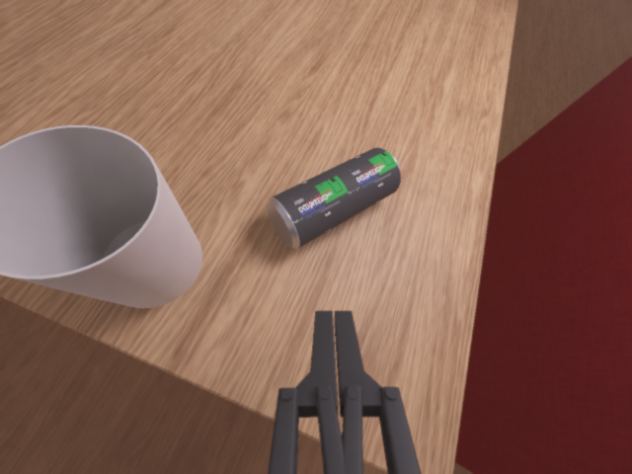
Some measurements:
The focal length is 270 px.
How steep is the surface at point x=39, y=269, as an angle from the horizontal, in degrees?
89
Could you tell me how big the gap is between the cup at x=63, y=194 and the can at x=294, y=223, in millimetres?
67
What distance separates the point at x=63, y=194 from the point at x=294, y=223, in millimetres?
158
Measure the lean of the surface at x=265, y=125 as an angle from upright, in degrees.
90
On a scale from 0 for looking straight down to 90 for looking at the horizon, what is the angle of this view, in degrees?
24
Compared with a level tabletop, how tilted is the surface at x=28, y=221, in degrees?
89
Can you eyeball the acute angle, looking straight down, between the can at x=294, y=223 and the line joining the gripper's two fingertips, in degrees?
34
